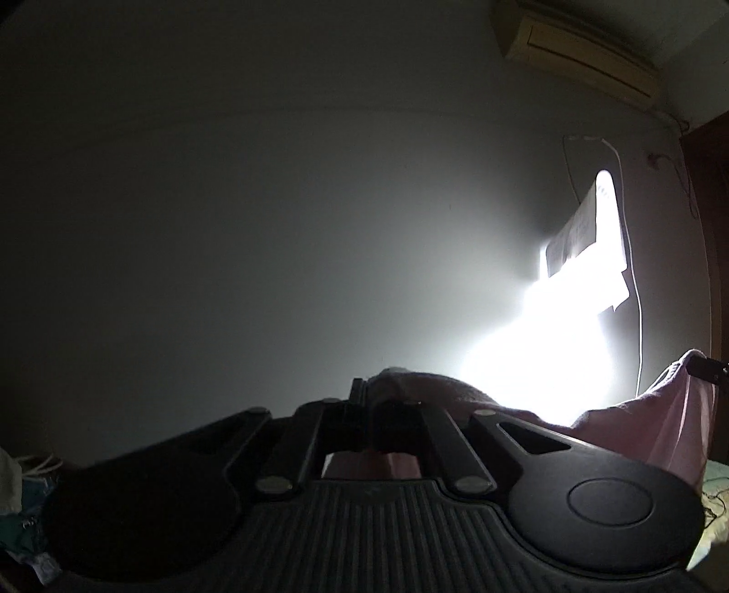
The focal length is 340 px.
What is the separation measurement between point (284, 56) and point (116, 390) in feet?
3.384

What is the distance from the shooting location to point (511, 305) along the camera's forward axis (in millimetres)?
820

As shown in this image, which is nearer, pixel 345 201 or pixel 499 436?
pixel 499 436

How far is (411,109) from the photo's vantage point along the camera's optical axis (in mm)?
806

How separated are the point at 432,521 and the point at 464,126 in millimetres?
962

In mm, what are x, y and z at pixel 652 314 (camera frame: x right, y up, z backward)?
(959, -35, -889)

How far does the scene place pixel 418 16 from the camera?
831 millimetres

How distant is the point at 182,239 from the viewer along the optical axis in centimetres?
72.5

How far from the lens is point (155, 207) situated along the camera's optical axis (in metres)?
0.712

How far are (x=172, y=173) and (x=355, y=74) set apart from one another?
1.826ft

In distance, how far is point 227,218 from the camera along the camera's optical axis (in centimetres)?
74.1

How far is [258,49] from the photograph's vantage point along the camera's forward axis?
2.464ft

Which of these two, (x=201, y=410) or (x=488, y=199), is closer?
(x=201, y=410)

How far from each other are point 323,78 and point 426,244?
0.540m

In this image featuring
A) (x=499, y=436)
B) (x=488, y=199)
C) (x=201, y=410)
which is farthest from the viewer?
(x=488, y=199)

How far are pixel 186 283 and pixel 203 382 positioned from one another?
238 mm

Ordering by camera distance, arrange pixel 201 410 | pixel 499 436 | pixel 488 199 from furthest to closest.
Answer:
1. pixel 488 199
2. pixel 201 410
3. pixel 499 436

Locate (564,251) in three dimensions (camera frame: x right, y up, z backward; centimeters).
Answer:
(39.6, 10.9, -63.0)

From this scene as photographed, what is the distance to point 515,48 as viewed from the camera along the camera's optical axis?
82.5 cm

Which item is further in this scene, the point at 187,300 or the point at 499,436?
the point at 187,300

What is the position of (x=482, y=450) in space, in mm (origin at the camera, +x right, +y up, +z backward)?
(29, -39, -81)

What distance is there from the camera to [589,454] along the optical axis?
0.063m

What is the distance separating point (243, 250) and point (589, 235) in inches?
27.99
